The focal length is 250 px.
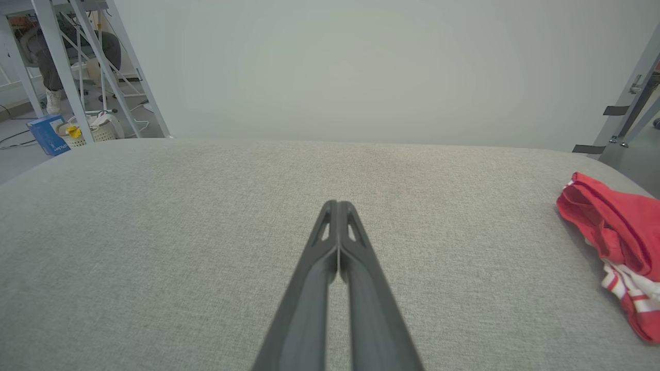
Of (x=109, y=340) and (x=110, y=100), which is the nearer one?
(x=109, y=340)

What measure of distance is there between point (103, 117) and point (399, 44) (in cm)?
146.7

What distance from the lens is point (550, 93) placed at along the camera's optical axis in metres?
0.470

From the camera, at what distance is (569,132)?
1.644ft

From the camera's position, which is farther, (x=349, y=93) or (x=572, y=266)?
(x=349, y=93)

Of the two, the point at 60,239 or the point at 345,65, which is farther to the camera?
the point at 345,65

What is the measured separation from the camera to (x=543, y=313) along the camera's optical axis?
7.22 inches

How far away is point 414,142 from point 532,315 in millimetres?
457

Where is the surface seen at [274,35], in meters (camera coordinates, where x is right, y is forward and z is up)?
(-0.114, 0.536, 0.317)

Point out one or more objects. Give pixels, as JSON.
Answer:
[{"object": "garment", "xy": [618, 226]}]

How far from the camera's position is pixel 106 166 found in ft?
1.295

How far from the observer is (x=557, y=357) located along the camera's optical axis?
160 millimetres

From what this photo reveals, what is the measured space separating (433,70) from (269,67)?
1.167ft

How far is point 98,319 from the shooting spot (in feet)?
0.642

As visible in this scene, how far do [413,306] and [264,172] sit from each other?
0.241 meters

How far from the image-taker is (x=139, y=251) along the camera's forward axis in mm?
245

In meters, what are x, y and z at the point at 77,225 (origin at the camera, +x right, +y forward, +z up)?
(-0.289, 0.283, -0.048)

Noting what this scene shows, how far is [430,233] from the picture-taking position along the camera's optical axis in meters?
0.248
